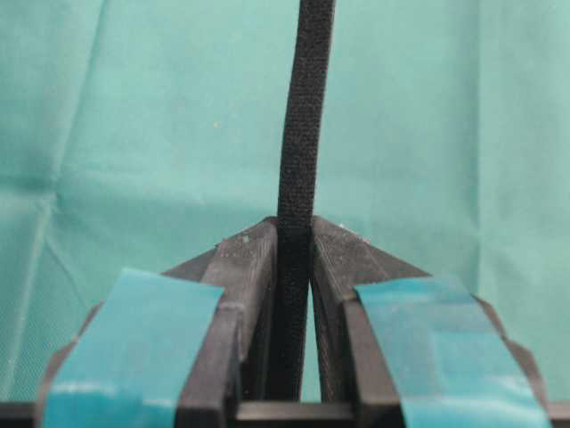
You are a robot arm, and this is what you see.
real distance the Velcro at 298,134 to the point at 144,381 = 8.8 cm.
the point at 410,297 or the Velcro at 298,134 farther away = The Velcro at 298,134.
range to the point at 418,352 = 7.1 cm.
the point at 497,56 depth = 36.1 cm.
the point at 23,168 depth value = 32.6 cm.
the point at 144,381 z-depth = 6.6 cm.
